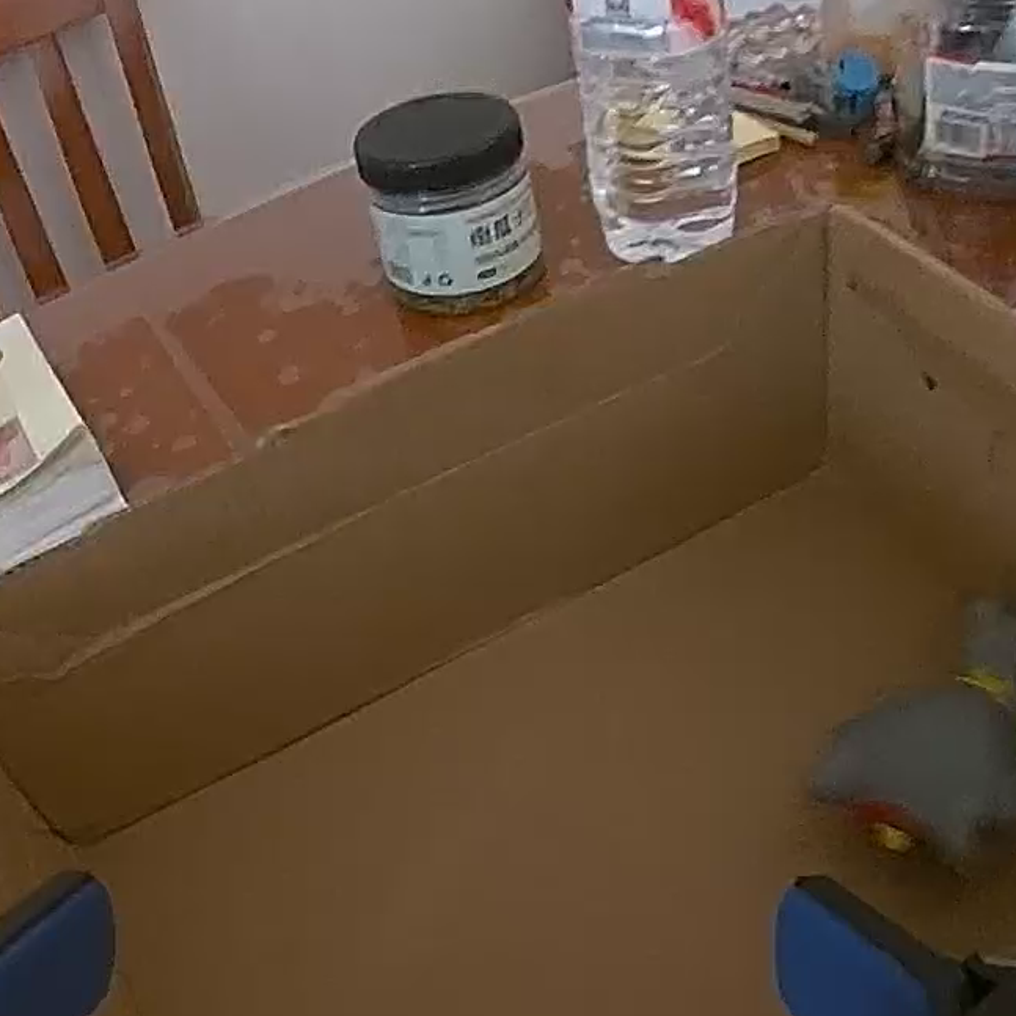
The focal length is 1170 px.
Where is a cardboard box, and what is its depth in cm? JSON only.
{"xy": [427, 730], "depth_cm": 35.1}
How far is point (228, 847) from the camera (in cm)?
33.6
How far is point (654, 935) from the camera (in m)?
0.29
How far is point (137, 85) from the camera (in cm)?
105.8
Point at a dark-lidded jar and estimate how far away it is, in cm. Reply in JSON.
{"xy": [445, 162], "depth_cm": 44.2}
